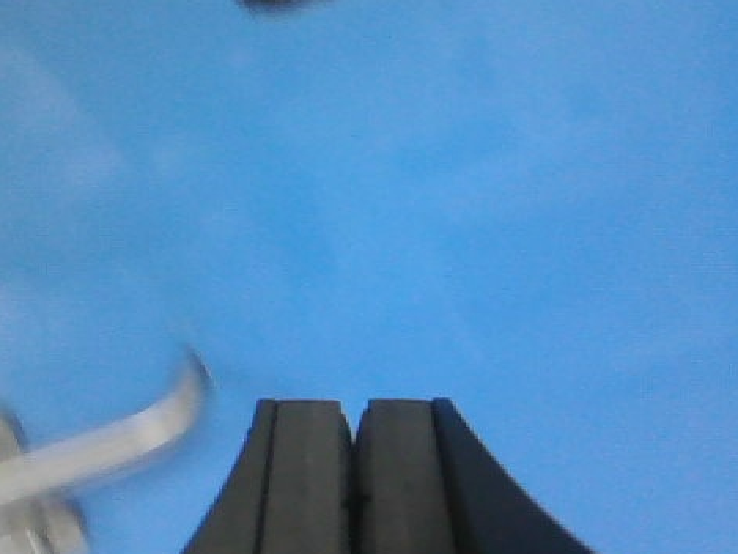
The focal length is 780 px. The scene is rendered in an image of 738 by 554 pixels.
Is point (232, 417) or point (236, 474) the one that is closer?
point (236, 474)

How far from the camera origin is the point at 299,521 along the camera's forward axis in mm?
86

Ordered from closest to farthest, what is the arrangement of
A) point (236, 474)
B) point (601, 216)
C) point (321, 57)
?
point (236, 474) → point (321, 57) → point (601, 216)

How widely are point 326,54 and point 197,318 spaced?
0.145m

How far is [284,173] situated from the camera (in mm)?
350

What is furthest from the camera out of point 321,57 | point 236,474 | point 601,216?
point 601,216

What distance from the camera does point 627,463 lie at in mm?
439

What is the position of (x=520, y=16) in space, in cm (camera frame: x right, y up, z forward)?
(6.2, 10.8, 32.2)

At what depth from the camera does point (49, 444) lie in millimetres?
407

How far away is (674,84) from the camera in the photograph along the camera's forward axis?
33.9 cm

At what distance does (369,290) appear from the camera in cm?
37.9

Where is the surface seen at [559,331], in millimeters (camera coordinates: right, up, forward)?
(95, -27, 395)

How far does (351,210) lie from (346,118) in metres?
0.043

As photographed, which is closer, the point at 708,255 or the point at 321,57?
the point at 321,57

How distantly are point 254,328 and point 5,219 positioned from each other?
126 millimetres

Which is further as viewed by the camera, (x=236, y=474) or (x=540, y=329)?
(x=540, y=329)

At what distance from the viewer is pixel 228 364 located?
39.4 centimetres

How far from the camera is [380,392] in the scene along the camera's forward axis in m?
0.409

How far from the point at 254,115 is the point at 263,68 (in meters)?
0.022

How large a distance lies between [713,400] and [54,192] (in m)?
0.346

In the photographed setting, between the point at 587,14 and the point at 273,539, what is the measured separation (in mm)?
292

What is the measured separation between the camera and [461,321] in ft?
1.278

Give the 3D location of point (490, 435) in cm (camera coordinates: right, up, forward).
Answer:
(6.5, -8.5, 42.5)
